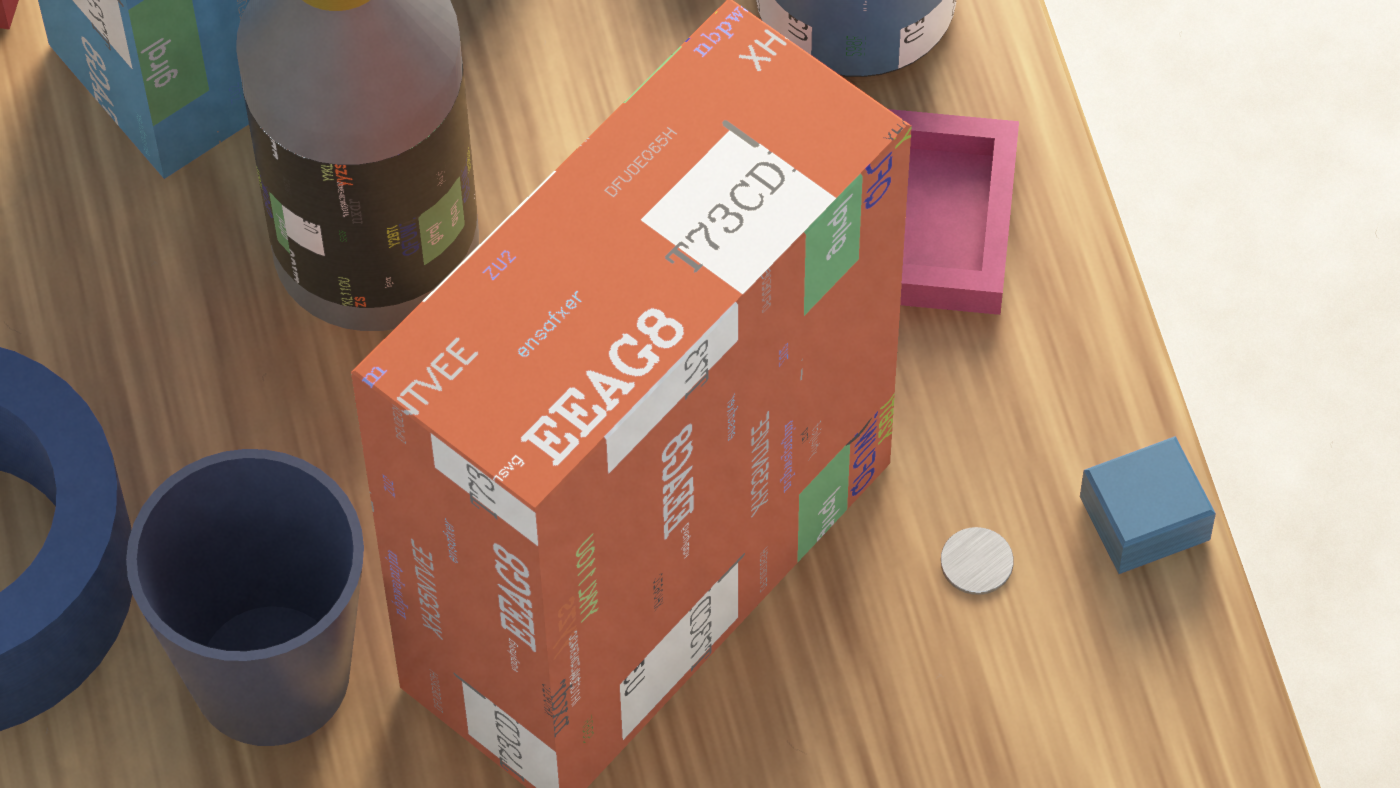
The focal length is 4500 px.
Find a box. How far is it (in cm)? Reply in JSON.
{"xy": [639, 400], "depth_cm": 118.3}
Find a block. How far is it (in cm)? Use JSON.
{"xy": [1147, 505], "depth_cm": 136.7}
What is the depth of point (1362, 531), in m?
2.17
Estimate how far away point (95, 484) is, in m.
1.34
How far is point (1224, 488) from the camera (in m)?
2.18
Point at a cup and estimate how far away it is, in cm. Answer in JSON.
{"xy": [251, 589], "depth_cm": 136.2}
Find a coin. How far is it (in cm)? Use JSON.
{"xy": [977, 560], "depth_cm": 137.9}
